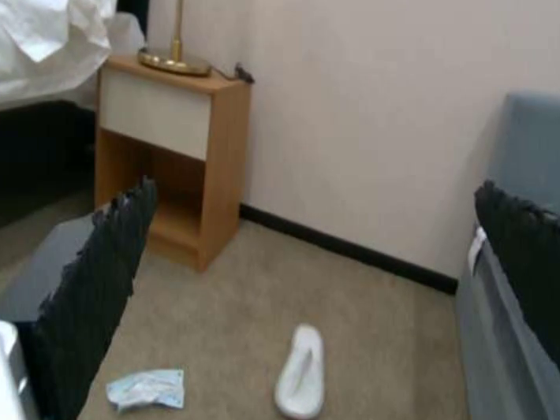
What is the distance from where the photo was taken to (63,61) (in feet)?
3.222

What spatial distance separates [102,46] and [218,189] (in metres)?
0.456

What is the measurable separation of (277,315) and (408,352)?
0.383 metres

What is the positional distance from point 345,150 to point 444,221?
391 mm

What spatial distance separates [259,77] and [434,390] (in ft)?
3.168

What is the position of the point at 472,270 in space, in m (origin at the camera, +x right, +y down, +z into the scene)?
(0.508, 0.121, 1.010)

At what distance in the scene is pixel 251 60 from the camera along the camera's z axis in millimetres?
1422

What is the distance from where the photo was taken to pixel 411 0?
4.027ft

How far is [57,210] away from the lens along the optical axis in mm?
1316

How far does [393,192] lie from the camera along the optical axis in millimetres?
1363

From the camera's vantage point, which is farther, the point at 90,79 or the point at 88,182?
the point at 88,182

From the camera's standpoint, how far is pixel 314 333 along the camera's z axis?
105.0 cm

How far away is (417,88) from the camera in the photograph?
1.271 meters

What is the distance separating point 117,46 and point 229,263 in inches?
27.33

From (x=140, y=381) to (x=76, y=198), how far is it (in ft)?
2.511

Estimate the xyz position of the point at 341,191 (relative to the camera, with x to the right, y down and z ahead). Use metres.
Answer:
(0.226, -0.053, 1.418)

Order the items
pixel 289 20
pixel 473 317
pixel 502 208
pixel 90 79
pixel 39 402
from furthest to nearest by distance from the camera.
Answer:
pixel 289 20, pixel 90 79, pixel 473 317, pixel 502 208, pixel 39 402

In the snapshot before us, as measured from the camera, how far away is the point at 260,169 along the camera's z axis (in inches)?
58.69

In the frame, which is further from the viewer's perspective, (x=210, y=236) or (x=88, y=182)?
(x=88, y=182)

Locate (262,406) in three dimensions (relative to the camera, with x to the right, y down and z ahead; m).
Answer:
(-0.040, 0.329, 0.866)

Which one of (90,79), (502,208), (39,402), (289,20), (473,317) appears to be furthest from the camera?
(289,20)

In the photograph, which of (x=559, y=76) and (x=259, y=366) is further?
(x=559, y=76)

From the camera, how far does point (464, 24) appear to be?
3.917 ft
